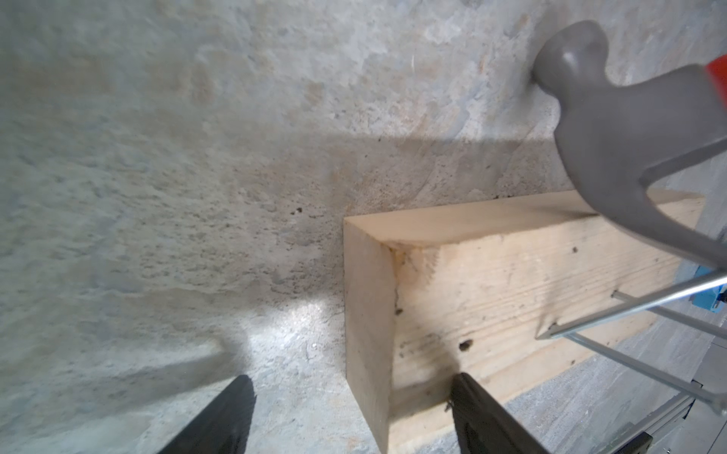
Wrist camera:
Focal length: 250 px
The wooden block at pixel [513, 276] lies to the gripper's right.
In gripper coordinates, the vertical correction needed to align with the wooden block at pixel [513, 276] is 40 mm up.
